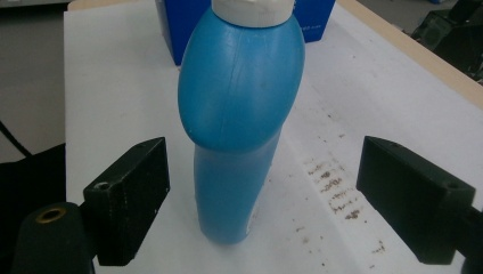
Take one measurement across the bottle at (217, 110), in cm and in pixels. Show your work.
Real span ≈ 4.5 cm
Edge pixels: (177, 100), (281, 128)
Span in pixels = √((281 − 177)² + (128 − 100)²) = 108 px
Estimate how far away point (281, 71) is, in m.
0.092
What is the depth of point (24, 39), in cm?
141.4
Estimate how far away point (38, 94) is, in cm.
116.0
